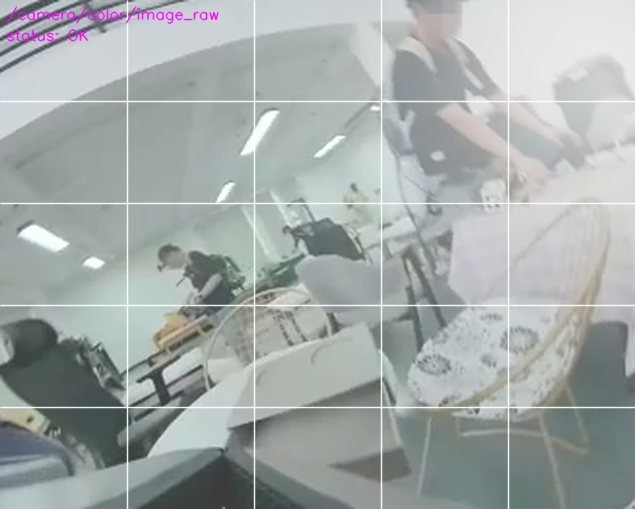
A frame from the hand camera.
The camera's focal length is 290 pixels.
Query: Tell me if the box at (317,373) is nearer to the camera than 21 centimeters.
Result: No.
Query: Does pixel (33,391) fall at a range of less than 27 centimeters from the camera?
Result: No.
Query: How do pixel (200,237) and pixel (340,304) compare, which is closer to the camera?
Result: Looks like pixel (340,304).
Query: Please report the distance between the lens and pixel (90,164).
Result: Estimated at 249 centimeters.
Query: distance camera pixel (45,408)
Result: About 58 centimeters from the camera.
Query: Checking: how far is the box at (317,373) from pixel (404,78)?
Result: Around 136 centimeters.
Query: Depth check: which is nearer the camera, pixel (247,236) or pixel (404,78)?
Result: It looks like pixel (404,78) is nearer.
